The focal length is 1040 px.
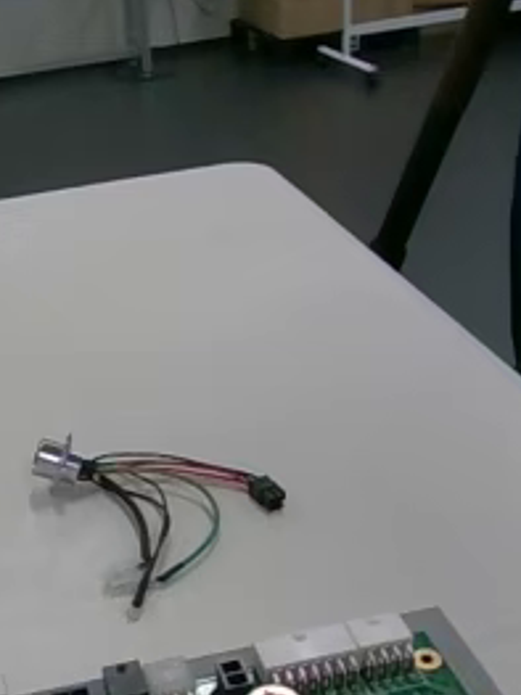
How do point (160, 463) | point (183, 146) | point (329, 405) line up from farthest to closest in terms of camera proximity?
1. point (183, 146)
2. point (329, 405)
3. point (160, 463)

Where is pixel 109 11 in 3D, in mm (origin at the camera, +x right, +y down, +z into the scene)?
(-754, -1641, 5332)

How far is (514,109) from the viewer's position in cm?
437.1

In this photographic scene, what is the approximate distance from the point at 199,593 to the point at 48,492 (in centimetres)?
15.4

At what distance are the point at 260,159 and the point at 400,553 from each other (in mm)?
3502

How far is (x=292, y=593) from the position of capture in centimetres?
58.7

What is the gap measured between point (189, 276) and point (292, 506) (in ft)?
1.333

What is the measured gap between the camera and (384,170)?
12.498 feet

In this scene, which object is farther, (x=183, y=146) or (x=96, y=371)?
(x=183, y=146)

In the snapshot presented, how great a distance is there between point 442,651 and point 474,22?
1052 millimetres

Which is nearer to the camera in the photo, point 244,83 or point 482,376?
point 482,376

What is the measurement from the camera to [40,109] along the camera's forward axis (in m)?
4.886

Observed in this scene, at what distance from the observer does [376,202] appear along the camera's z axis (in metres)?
3.543

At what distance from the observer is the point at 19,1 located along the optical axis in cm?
515.1

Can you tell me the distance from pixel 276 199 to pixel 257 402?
1.582 feet

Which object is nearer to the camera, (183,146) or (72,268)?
(72,268)

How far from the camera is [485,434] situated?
74.7 centimetres

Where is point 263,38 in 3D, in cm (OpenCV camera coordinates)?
(-0.7, -152.7, 551.2)

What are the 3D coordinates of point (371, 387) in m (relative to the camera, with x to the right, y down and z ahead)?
(0.082, 0.032, 0.812)

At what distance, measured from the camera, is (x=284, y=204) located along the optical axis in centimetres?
120.9

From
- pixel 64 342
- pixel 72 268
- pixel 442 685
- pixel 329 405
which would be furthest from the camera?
pixel 72 268

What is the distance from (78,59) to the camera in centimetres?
536.0

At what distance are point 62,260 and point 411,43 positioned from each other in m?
4.708
